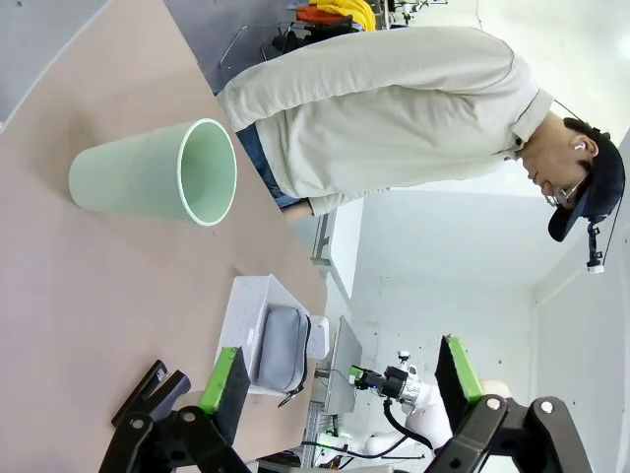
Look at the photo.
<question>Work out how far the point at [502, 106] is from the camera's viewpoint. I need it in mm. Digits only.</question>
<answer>609</answer>
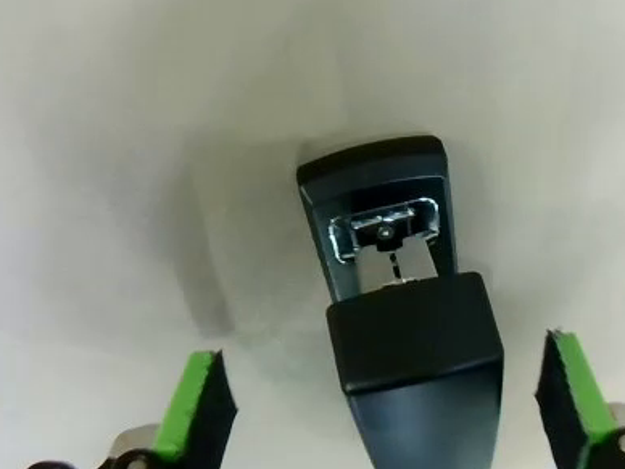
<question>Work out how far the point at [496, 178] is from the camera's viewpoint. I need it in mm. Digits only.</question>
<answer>135</answer>
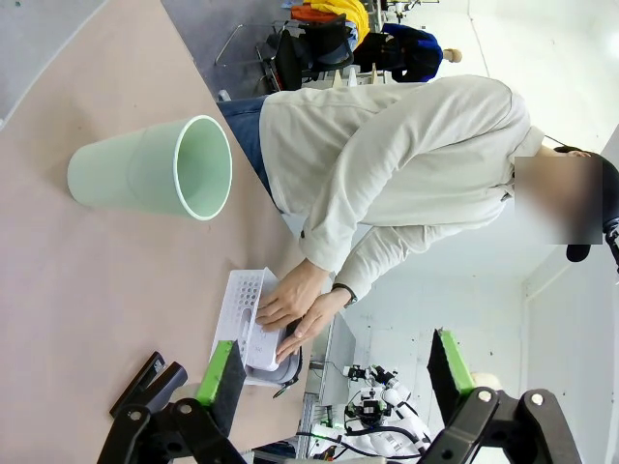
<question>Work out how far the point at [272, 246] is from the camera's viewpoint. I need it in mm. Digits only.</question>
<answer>843</answer>
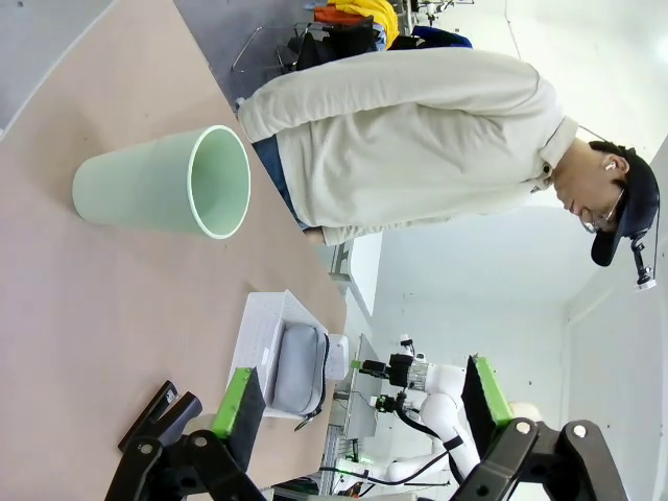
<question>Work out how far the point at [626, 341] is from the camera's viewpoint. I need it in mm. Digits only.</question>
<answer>2165</answer>
